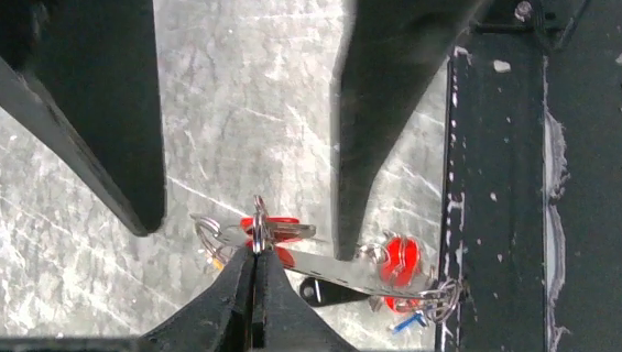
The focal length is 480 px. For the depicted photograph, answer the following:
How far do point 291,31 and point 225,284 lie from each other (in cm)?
31.9

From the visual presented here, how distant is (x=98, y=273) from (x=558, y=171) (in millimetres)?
327

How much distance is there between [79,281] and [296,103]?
0.209 metres

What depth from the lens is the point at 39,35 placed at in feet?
0.289

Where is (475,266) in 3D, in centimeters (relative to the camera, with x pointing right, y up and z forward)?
(10.5, -5.9, 31.0)

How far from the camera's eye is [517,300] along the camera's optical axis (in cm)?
29.9

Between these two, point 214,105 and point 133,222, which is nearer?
point 133,222

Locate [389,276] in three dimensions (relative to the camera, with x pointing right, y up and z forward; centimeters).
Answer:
(5.1, -6.6, 31.1)

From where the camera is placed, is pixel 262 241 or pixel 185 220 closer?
pixel 262 241

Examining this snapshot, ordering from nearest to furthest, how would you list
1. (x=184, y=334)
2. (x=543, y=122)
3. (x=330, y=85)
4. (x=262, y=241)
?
(x=184, y=334), (x=262, y=241), (x=543, y=122), (x=330, y=85)

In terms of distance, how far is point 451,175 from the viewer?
13.16 inches

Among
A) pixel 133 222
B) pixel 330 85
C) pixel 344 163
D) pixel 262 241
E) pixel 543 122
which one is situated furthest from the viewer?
pixel 330 85

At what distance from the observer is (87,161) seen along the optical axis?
106 mm

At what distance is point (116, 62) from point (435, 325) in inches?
10.05

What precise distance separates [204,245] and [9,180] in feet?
0.596

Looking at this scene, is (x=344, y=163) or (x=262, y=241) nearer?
(x=344, y=163)

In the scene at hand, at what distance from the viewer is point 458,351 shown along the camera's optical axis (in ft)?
0.959

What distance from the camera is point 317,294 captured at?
310 mm

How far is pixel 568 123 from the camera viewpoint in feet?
1.099

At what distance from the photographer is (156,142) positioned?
0.450 feet

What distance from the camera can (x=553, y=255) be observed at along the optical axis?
0.305 m

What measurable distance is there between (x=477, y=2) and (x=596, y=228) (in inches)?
11.68

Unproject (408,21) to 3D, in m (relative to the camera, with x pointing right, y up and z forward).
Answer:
(0.013, 0.021, 0.066)
